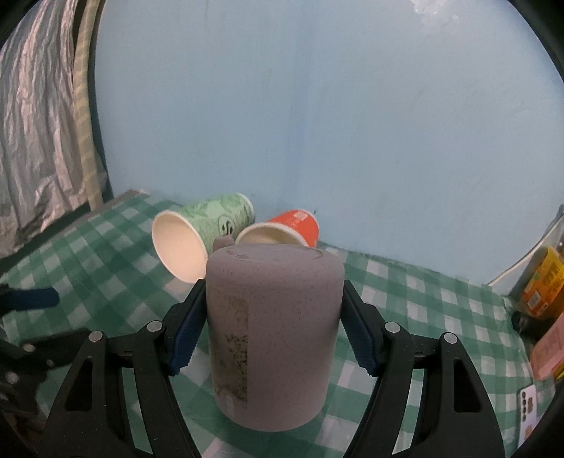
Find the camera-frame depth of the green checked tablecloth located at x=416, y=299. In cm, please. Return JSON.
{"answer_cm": 24.1}
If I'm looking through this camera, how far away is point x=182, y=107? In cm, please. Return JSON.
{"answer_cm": 30.0}
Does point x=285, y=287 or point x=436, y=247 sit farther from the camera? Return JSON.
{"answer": "point x=436, y=247"}
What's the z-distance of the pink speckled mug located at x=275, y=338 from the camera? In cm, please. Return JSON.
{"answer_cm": 7.1}
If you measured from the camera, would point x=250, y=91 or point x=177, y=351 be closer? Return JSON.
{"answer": "point x=177, y=351"}
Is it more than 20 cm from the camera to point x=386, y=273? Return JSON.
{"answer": true}
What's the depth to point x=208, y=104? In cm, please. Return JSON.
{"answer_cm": 28.5}
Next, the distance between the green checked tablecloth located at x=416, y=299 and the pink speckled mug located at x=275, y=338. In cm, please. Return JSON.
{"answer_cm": 26.5}
